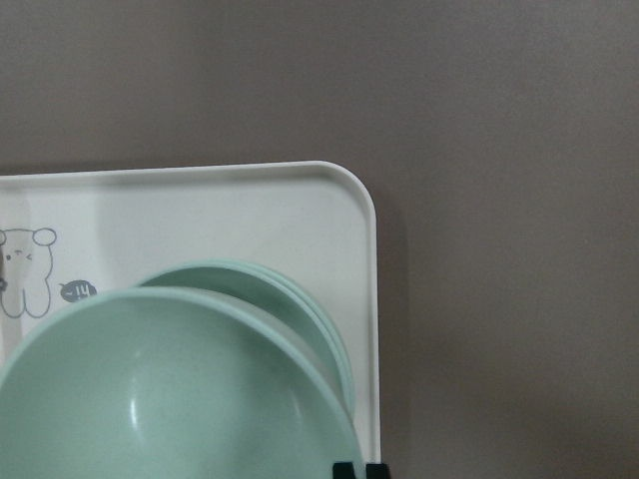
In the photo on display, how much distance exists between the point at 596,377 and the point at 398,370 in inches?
4.17

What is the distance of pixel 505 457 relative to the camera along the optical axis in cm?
26.3

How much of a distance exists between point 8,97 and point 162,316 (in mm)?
220

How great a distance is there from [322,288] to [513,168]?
0.413 feet

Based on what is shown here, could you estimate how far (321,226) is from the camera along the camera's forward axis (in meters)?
0.271

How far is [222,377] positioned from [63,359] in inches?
2.70

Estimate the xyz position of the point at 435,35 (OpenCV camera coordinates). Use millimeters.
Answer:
(63, -111, 252)

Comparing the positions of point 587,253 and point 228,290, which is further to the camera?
point 228,290

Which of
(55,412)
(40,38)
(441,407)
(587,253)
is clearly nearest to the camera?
(55,412)

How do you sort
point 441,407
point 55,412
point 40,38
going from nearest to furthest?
1. point 55,412
2. point 441,407
3. point 40,38

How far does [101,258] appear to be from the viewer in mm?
305

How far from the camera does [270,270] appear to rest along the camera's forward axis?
0.277 meters

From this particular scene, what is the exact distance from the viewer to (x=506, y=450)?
263 mm

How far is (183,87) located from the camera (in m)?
0.286

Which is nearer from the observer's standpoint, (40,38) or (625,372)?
(625,372)

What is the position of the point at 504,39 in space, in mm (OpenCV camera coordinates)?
(98, -106, 246)

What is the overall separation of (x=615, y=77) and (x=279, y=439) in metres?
0.245

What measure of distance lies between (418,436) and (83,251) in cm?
24.4

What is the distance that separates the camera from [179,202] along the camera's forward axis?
0.290 meters

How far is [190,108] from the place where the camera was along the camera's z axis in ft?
0.937

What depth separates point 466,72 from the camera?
0.251 m

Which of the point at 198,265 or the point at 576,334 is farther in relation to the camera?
the point at 198,265

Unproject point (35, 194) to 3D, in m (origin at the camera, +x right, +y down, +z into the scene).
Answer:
(-0.193, -0.030, 0.312)
